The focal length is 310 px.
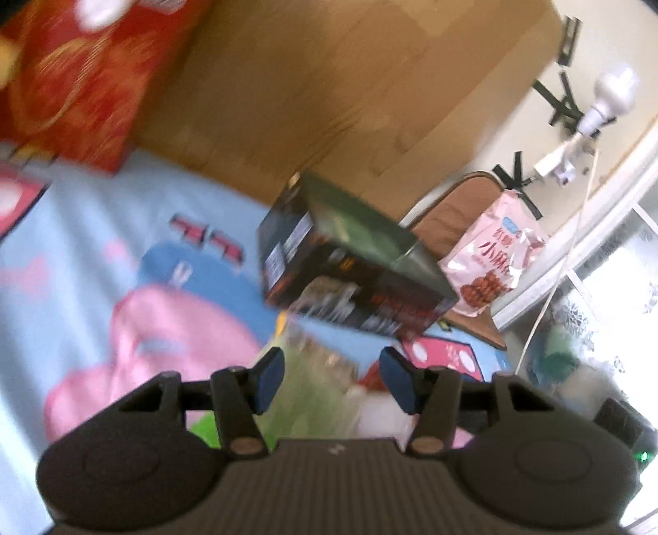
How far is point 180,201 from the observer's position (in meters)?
0.264

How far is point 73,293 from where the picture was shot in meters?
0.138

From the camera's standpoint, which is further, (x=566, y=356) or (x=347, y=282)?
(x=566, y=356)

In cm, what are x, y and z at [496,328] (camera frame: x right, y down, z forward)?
(38.7, 11.2, 66.7)

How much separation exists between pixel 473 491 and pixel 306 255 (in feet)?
0.646

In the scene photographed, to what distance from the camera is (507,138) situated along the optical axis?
0.411m

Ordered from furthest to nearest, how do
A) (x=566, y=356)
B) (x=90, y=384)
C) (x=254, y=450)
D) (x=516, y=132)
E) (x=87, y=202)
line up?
1. (x=566, y=356)
2. (x=516, y=132)
3. (x=87, y=202)
4. (x=90, y=384)
5. (x=254, y=450)

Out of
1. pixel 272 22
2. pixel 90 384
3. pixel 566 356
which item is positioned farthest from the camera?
pixel 566 356

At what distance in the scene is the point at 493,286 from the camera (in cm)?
49.9

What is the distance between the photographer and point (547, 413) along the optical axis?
0.204 feet

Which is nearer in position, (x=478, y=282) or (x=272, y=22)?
(x=272, y=22)

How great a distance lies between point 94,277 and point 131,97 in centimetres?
15.5

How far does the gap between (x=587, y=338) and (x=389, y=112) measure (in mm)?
662

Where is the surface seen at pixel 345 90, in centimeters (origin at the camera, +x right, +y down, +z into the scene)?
(1.1, -23.0, 31.6)

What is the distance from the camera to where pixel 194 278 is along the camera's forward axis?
0.713 feet

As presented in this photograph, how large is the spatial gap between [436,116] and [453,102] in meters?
0.032

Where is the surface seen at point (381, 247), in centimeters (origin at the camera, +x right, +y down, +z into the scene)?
(4.0, -3.1, 26.9)

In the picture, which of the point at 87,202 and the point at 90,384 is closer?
the point at 90,384

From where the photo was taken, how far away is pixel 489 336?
0.553m

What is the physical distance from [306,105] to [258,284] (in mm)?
226

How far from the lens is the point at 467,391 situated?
85 millimetres

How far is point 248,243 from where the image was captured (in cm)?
29.3

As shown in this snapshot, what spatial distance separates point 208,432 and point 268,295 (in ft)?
0.429
